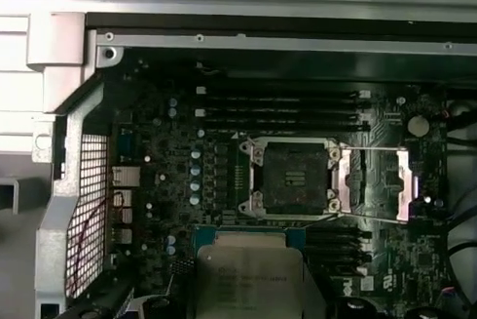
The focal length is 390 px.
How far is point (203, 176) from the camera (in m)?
0.35
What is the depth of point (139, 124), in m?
0.36
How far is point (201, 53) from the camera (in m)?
0.23
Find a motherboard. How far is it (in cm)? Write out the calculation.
Position in the image: (335, 162)
Edge pixels: (113, 171), (445, 200)
Size in the image = sqrt((445 - 113)^2 + (200 - 171)^2) = 333 px
True size: about 30.1 cm
Depth = focal length * true size / size in the image = 390 * 30.1 / 333 = 35.3 cm
